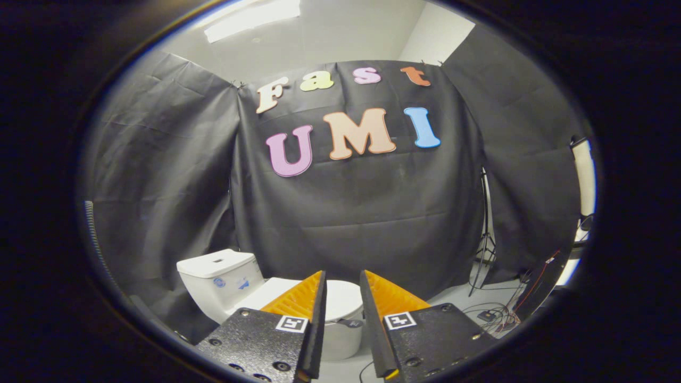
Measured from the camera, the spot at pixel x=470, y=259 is 75.0 cm away.
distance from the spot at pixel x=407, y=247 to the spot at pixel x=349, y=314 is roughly 50.4 cm
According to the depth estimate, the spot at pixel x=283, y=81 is 92.7 cm from the camera.
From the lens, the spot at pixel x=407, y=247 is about 76.4 cm away.
